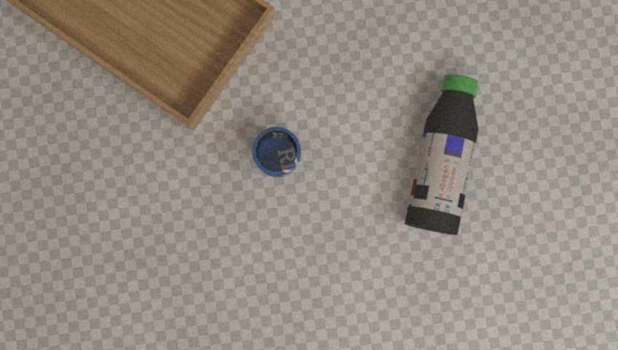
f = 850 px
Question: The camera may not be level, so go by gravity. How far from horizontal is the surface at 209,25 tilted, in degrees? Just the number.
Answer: 0

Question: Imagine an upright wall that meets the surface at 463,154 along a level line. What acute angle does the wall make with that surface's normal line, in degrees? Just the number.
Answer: 30

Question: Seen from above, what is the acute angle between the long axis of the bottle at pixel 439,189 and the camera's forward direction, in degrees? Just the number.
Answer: 11

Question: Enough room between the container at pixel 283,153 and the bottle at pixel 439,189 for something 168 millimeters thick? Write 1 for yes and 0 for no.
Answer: 0

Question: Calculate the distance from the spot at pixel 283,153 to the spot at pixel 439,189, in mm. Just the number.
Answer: 136

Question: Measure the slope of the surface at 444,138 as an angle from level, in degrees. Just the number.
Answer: 17

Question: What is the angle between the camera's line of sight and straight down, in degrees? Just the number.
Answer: 5

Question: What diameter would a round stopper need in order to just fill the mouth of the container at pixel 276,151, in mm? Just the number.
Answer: 34

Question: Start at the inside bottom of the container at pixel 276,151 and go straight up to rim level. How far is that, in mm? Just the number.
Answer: 31

